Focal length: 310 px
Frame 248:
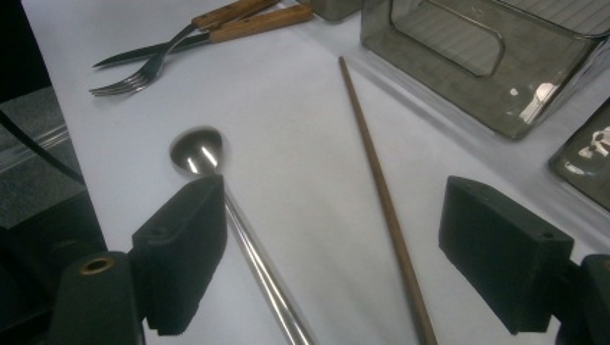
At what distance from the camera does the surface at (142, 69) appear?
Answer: 27.1 centimeters
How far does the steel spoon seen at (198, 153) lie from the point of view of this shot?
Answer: 21.7 centimeters
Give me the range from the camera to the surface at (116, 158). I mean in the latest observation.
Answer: 22.3 centimeters
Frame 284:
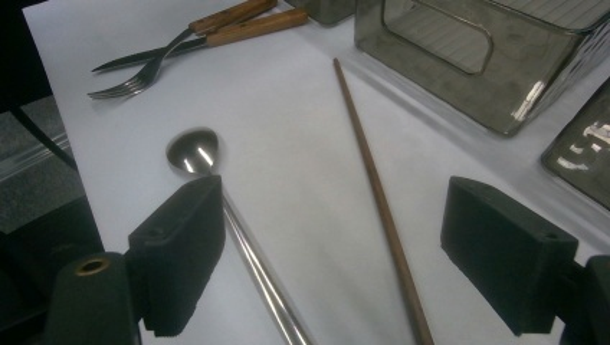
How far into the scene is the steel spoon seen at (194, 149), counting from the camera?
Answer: 22.1 centimeters
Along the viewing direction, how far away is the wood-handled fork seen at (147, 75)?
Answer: 27.3 centimeters
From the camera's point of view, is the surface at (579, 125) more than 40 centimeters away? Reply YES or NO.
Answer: NO
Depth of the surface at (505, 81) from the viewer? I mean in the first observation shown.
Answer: 17.9 centimeters
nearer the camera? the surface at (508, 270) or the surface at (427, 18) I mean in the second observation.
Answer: The surface at (508, 270)
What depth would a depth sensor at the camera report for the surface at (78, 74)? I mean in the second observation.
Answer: 28.7 centimeters
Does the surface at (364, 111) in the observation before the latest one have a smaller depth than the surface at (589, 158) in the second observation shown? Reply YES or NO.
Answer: NO
